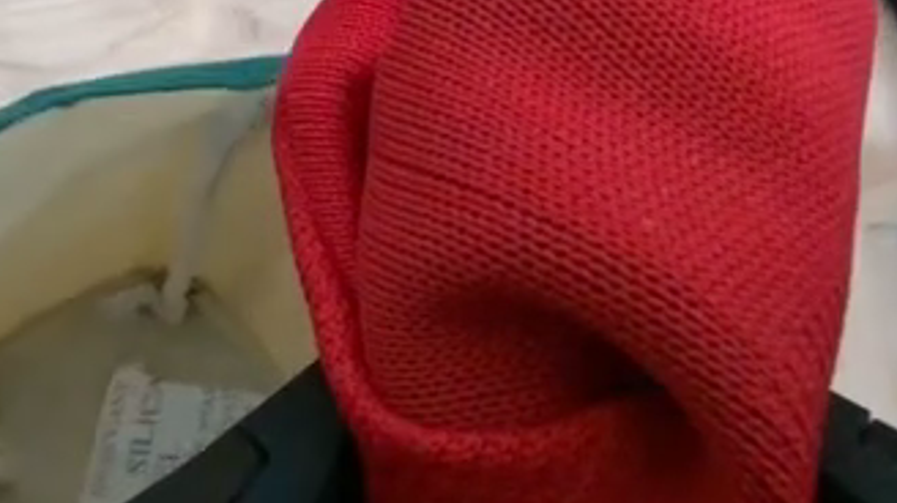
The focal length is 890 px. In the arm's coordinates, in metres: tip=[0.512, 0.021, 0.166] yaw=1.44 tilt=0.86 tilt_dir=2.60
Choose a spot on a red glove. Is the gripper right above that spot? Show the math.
Red glove: pixel (589, 206)
Where the gripper would land: (512, 339)
Gap right in the image ~ -0.018 m, after correcting for the viewing angle (in raw pixels, the point is right of the landing spot)
Gap up in the image ~ -0.002 m
Image right, in the arm's axes = (cos(yaw), sin(yaw)) = (cos(1.44), sin(1.44)) = (0.130, 0.991)
Image up, in the arm's axes = (-sin(yaw), cos(yaw)) = (-0.991, 0.130)
Move = gap right * image right + gap up * image up = -0.018 * (0.130, 0.991) + (-0.002) * (-0.991, 0.130) = (0.000, -0.018) m
Goal = tip + move = (0.512, 0.021) + (0.000, -0.018) = (0.512, 0.003) m
Length of the move = sqrt(0.000**2 + (-0.018)**2) = 0.018 m
Lined up (within 0.02 m)? 0.018 < 0.02, so yes
